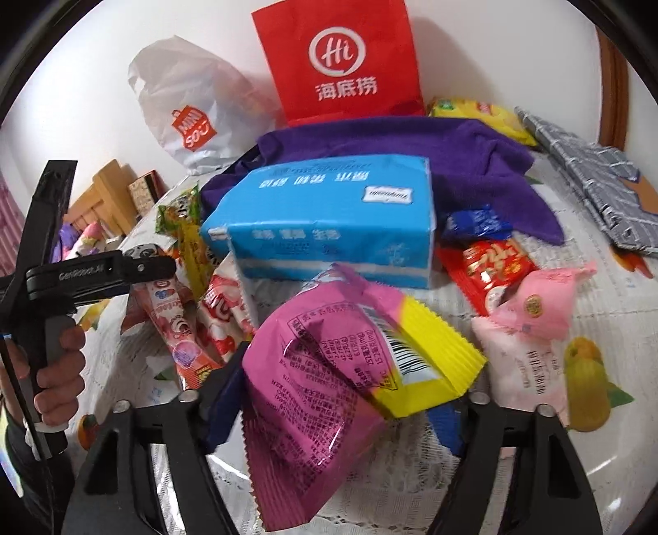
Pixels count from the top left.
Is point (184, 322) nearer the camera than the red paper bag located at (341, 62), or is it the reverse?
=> point (184, 322)
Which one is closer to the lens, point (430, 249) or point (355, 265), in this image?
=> point (430, 249)
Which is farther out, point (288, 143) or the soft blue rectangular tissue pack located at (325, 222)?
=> point (288, 143)
